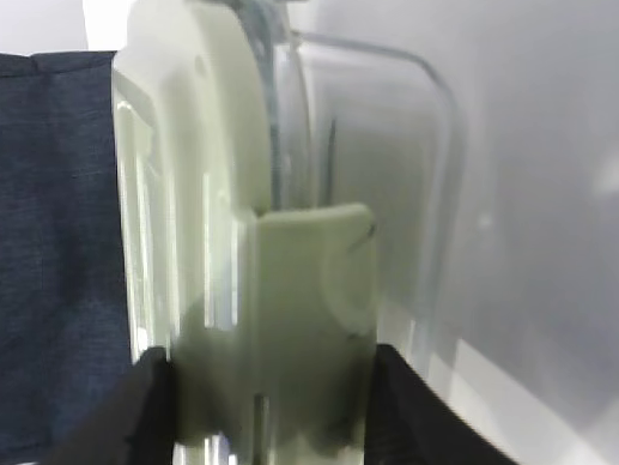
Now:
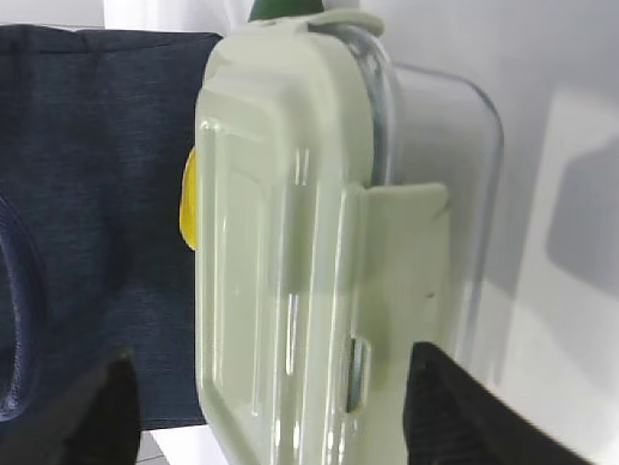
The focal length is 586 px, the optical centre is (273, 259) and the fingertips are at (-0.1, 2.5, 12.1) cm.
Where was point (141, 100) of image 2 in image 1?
[91, 116]
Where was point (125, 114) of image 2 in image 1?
[75, 131]
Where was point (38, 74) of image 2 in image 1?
out of view
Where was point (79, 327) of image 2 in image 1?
[38, 342]
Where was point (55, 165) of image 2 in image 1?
[8, 184]
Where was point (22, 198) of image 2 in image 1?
out of view
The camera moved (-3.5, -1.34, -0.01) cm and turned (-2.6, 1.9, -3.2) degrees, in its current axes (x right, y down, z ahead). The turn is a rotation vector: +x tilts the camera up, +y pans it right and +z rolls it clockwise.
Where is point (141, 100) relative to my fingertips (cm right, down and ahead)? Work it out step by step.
In image 1: (91, 116)
Lens distortion: small
Corrected for the turn = (91, 116) rotated by (2.6, -1.9, 3.2) degrees = (76, 75)
Parallax in x = 76 − 141 = -65 px
Pixels from centre = 76 − 273 = -197 px
Depth = (focal length × move right − pixels from centre × move ahead) / parallax = (586 × (-3.5) − (-197) × (-0.01)) / (-65) = (-2051 − 1.97) / (-65) = -2052.97 / (-65) = 31.6 cm
Right of the camera = (x − centre x) × depth / focal length = (141 − 273) × 31.6 / 586 = -7.1 cm
Down from the camera = (y − centre y) × depth / focal length = (100 − 259) × 31.6 / 586 = -8.6 cm
From the fingertips = (right, down, depth) − fingertips = (-7.1, -8.6, 31.6) − (-0.1, 2.5, 12.1) = (-7.0, -11.1, 19.5) cm
Between the fingers? no
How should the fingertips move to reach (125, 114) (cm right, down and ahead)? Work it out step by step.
In image 1: (75, 131)
Lens distortion: small
Corrected for the turn = (75, 131) rotated by (2.6, -1.9, 3.2) degrees = (59, 89)
Parallax in x = 59 − 125 = -66 px
Pixels from centre = 59 − 273 = -214 px
Depth = (focal length × move right − pixels from centre × move ahead) / parallax = (586 × (-3.5) − (-214) × (-0.01)) / (-66) = (-2051 − 2.14) / (-66) = -2053.14 / (-66) = 31.1 cm
Right of the camera = (x − centre x) × depth / focal length = (125 − 273) × 31.1 / 586 = -7.9 cm
Down from the camera = (y − centre y) × depth / focal length = (114 − 259) × 31.1 / 586 = -7.7 cm
From the fingertips = (right, down, depth) − fingertips = (-7.9, -7.7, 31.1) − (-0.1, 2.5, 12.1) = (-7.8, -10.2, 19.0) cm
Between the fingers? no
